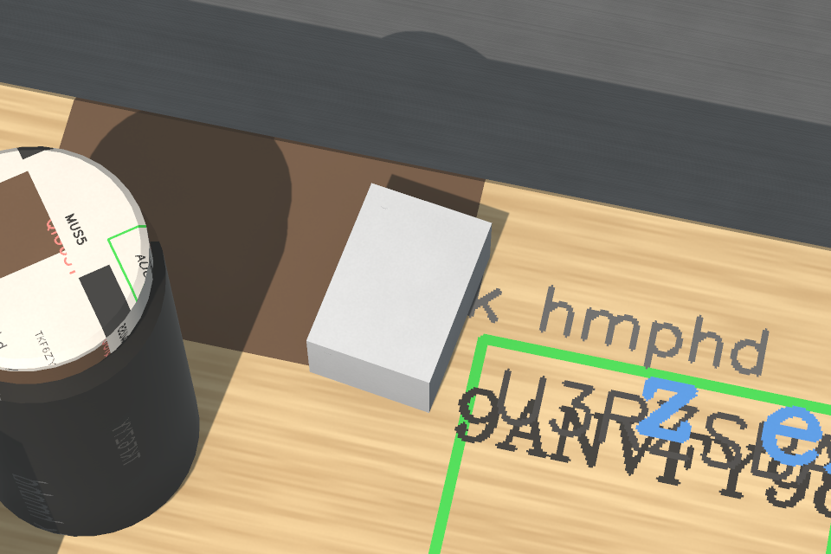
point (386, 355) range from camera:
79.9 centimeters
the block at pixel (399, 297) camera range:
80.7 centimeters
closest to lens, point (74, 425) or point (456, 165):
point (74, 425)
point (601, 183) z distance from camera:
141.7 centimeters
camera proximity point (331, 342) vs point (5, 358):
point (5, 358)
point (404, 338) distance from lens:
80.1 centimeters
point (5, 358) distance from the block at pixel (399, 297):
16.7 centimeters
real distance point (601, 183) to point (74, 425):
73.8 centimeters
